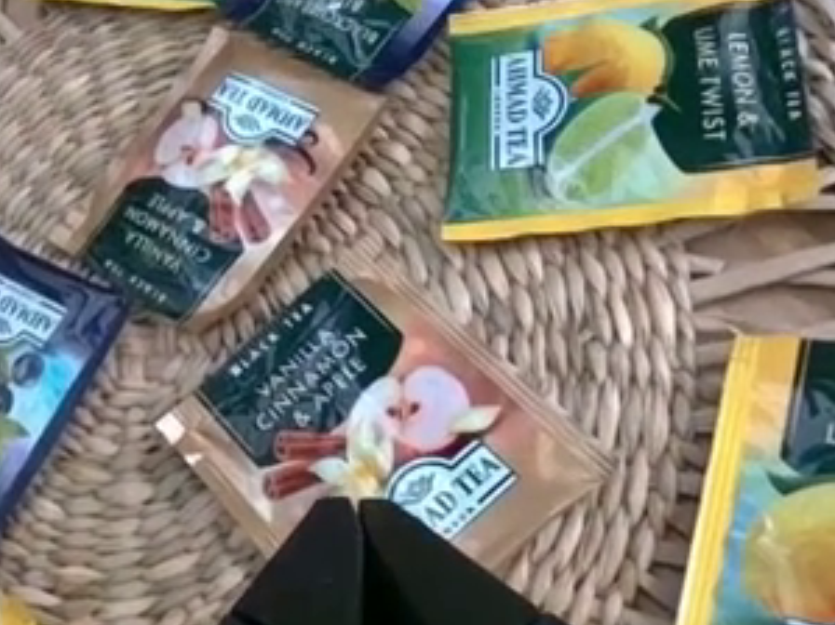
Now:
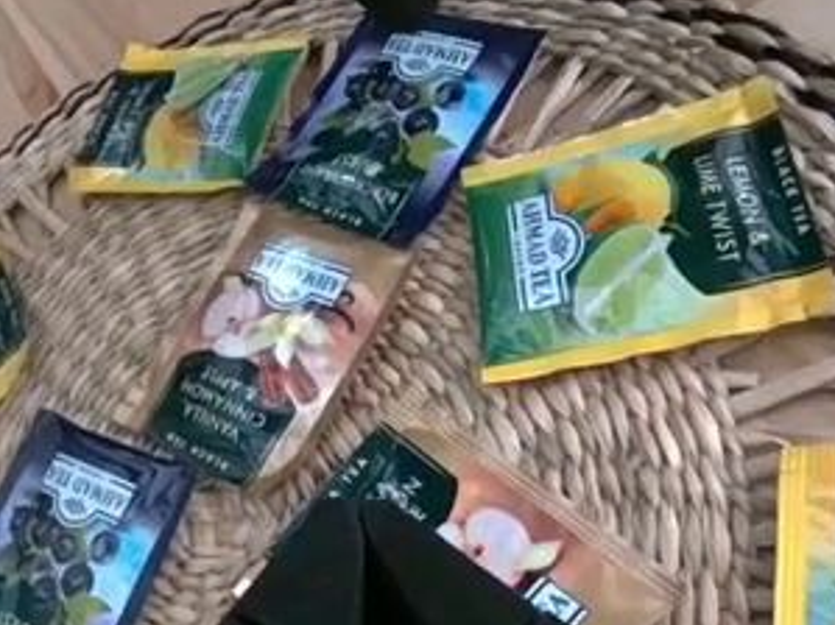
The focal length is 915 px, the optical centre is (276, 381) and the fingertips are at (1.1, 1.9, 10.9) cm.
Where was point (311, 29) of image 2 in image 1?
out of view
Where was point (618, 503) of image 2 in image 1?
[563, 376]
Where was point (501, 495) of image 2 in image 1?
[445, 355]
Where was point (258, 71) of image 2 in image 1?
out of view
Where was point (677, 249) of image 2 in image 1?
[662, 122]
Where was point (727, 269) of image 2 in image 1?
[710, 148]
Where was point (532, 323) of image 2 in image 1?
[501, 183]
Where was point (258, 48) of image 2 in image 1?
out of view
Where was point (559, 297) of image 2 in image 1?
[533, 159]
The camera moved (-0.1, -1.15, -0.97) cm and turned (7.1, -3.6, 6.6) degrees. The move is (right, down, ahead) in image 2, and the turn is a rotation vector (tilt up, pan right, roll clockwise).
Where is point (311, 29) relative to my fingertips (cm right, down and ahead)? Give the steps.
Match in image 1: out of view, so can't triangulate
Depth by eye ≈ 29.3 cm
Right of the camera = (x − centre x) × depth / focal length = (311 − 276) × 29.3 / 915 = 1.1 cm
Down from the camera = (y − centre y) × depth / focal length = (29 − 381) × 29.3 / 915 = -11.3 cm
Offset = (right, down, depth) − fingertips = (1.1, -11.3, 29.3) − (1.1, 1.9, 10.9) = (0.0, -13.2, 18.4) cm
Between the fingers? no
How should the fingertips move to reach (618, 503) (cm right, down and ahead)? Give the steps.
Match in image 1: (563, 376)
Lens distortion: small
Corrected for the turn = (563, 376) rotated by (-7.1, 3.6, -6.6) degrees = (633, 453)
Shift in y = 453 − 503 = -50 px
Pixels from centre = 453 − 381 = 72 px
Depth = (focal length × move down − pixels from centre × move ahead) / shift = (915 × (-1.15) − 72 × (-0.97)) / (-50) = (-1052.25 − (-69.84)) / (-50) = -982.41 / (-50) = 19.6 cm
Right of the camera = (x − centre x) × depth / focal length = (618 − 276) × 19.6 / 915 = 7.3 cm
Down from the camera = (y − centre y) × depth / focal length = (503 − 381) × 19.6 / 915 = 2.6 cm
Offset = (right, down, depth) − fingertips = (7.3, 2.6, 19.6) − (1.1, 1.9, 10.9) = (6.2, 0.7, 8.7) cm
Between the fingers? no
